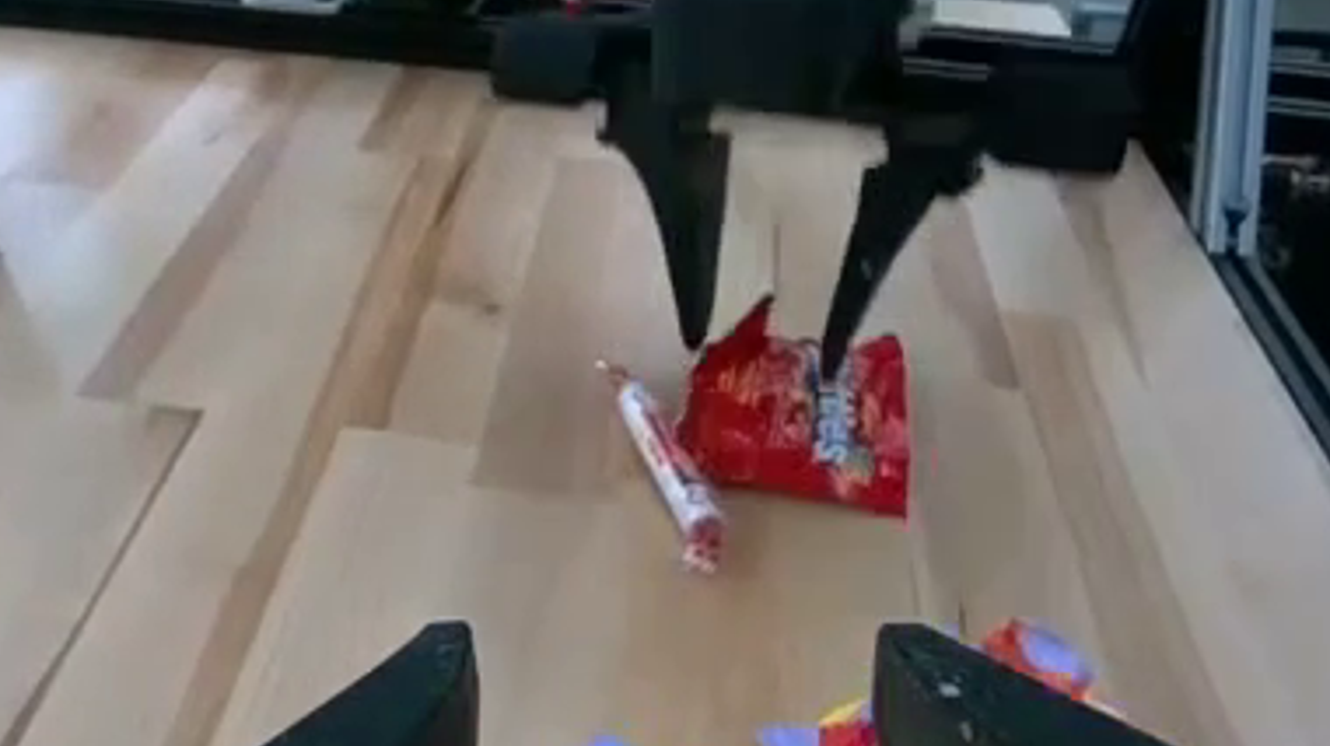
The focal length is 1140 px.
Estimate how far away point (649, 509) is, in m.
0.333
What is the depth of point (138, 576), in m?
0.301
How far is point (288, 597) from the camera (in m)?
0.299
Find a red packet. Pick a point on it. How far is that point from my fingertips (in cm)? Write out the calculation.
Where the fingertips would meet: at (682, 671), depth ~ 11.0 cm
Red packet: at (789, 432), depth ~ 34.2 cm
Ahead = object depth - fingertip depth = 34.2 - 11.0 = 23.2 cm
Right of the fingertips ~ 5.4 cm
Down from the fingertips ~ -3.1 cm
Straight-line distance = sqrt(ahead**2 + right**2 + down**2) = sqrt(23.2**2 + 5.4**2 + (-3.1)**2) = 24.0 cm
